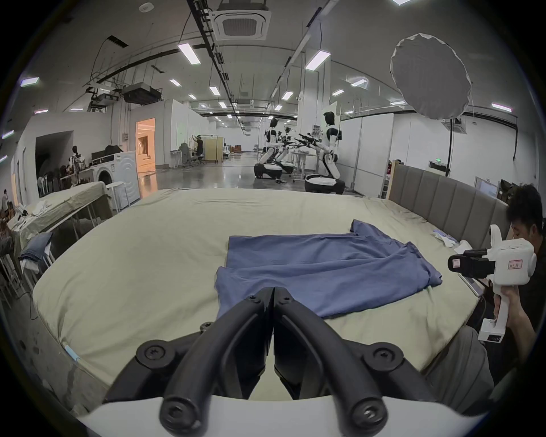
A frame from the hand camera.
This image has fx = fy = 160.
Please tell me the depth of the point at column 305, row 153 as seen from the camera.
381 cm

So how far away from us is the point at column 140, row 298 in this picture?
24 cm

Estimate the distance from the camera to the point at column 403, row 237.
58 cm

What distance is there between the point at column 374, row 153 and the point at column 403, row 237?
290 cm

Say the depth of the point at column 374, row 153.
266 cm

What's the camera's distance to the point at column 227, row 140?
745 cm

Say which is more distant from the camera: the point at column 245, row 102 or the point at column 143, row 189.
the point at column 245, row 102

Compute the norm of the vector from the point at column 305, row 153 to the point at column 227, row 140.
536 cm

